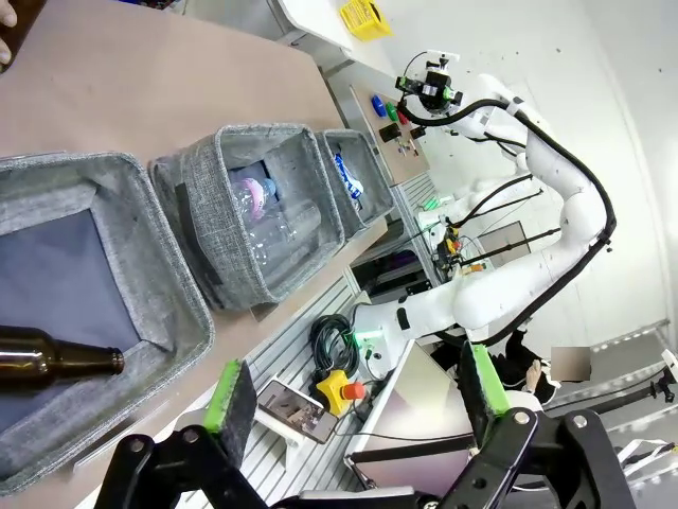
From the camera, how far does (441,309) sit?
90.2 centimetres

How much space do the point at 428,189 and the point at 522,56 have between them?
1740 mm

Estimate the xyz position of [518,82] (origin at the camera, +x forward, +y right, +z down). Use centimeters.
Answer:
(295.2, 161.0, -161.2)

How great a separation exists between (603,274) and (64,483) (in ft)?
13.090

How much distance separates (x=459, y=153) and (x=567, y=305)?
1867mm

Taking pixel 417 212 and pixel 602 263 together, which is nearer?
pixel 417 212

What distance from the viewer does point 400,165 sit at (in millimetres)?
2114

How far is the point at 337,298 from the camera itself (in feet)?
3.386

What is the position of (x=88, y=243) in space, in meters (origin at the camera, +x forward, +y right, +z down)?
(0.340, -0.263, -0.018)

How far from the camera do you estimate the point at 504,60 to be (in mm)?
2939

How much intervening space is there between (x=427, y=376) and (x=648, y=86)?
106.73 inches

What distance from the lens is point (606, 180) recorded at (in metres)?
2.843

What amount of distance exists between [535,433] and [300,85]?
3.200 feet

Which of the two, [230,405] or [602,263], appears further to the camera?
[602,263]

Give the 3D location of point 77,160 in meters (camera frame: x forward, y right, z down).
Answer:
(0.283, -0.238, -0.091)

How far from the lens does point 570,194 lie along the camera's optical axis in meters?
0.757

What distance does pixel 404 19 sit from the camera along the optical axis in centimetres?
318.9

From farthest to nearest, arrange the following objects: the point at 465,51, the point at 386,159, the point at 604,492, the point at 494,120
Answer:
1. the point at 465,51
2. the point at 386,159
3. the point at 494,120
4. the point at 604,492

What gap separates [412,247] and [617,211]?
2.380 metres

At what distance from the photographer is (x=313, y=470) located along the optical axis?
70.9 cm

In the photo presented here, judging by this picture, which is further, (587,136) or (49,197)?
(587,136)

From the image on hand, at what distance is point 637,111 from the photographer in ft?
7.741

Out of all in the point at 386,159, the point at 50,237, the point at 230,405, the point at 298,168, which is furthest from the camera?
the point at 386,159
